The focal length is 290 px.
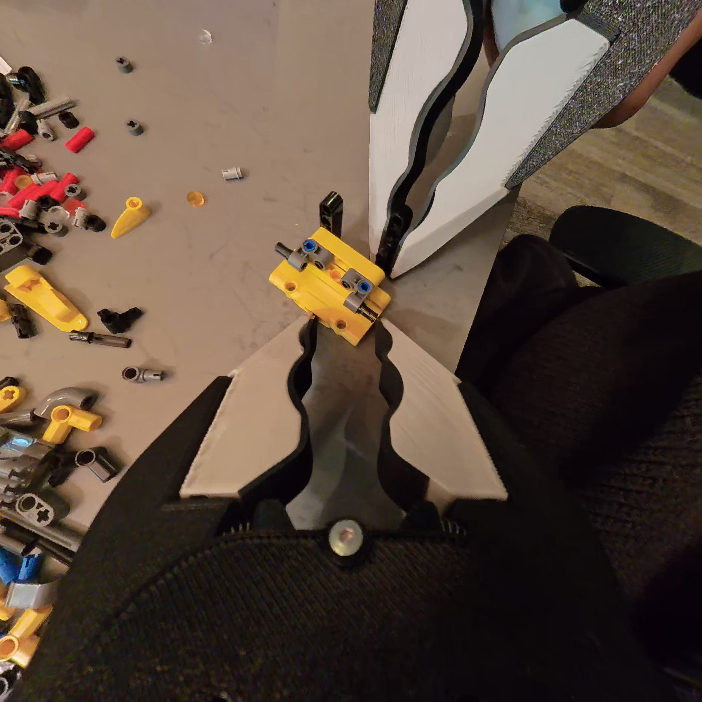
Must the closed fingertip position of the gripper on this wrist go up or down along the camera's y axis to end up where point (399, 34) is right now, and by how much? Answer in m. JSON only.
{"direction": "up", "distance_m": 0.098}

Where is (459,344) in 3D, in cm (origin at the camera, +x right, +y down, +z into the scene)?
(5.9, -0.4, 16.1)

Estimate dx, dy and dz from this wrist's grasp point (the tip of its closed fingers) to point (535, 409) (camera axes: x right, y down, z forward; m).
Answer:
(0.105, 0.048, 0.015)

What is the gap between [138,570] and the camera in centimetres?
5.1

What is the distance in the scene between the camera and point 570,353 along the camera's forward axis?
17.6 cm

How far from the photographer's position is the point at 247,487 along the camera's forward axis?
0.06 metres

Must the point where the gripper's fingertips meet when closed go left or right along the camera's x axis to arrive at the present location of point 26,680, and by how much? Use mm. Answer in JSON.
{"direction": "left", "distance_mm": 45}

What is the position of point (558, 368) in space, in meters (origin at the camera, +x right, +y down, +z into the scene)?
(0.124, 0.010, 0.175)

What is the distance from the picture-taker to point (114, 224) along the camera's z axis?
6.01 inches

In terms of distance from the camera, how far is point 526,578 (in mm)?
47

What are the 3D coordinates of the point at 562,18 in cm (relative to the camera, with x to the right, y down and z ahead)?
(6.0, -9.5, 8.4)

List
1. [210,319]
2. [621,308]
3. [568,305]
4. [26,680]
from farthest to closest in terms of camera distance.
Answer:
[568,305], [621,308], [210,319], [26,680]

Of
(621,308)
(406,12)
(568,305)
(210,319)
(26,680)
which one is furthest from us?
(568,305)

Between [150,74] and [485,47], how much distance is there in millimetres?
188

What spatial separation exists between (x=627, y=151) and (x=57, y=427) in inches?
74.22

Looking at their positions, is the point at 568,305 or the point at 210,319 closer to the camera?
the point at 210,319

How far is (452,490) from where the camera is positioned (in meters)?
0.06

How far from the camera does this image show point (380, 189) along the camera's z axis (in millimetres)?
133

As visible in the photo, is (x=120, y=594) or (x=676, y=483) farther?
(x=676, y=483)

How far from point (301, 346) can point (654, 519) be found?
150 millimetres

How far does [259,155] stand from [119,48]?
0.357 feet

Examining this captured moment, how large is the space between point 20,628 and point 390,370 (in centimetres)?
16.3

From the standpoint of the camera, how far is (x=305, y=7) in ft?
0.67

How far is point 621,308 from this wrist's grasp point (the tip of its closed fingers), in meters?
0.17

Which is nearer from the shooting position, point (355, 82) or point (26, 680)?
point (26, 680)

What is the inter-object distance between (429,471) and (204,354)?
0.12 metres

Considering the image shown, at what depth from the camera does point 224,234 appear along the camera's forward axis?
159 millimetres
